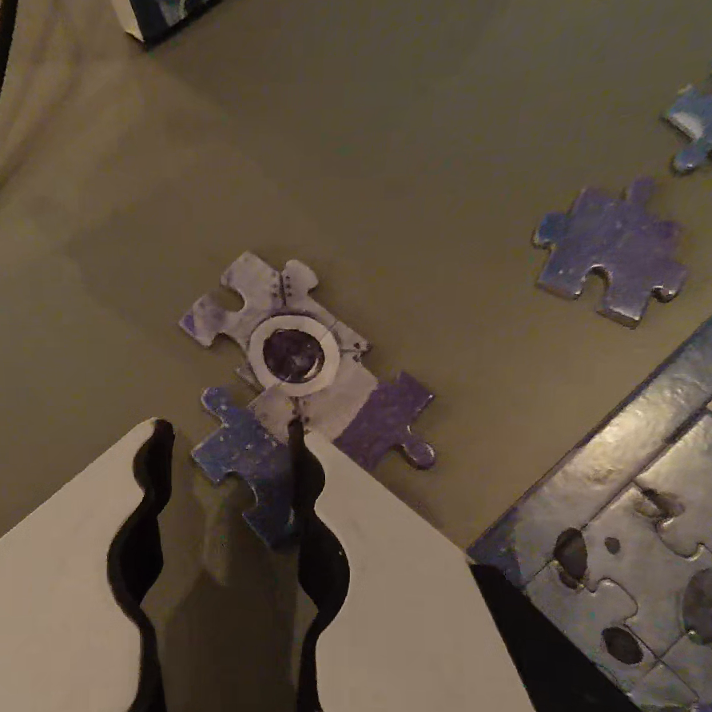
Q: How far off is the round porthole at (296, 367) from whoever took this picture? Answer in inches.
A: 6.5 inches
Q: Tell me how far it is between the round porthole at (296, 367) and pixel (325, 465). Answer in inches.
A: 2.0 inches
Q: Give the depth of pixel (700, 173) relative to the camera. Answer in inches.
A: 8.1 inches
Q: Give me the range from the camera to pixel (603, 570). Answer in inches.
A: 6.1 inches
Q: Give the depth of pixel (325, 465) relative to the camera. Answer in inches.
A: 4.6 inches
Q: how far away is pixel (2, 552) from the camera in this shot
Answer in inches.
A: 3.3 inches
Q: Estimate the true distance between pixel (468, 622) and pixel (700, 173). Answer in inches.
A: 6.4 inches
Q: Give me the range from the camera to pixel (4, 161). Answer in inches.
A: 7.0 inches
